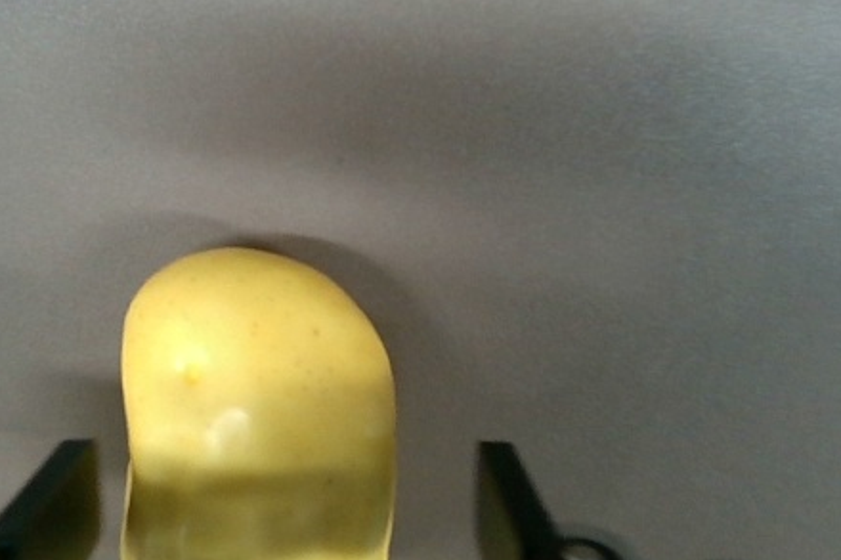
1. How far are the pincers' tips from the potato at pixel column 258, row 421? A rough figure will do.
49 mm in a straight line.
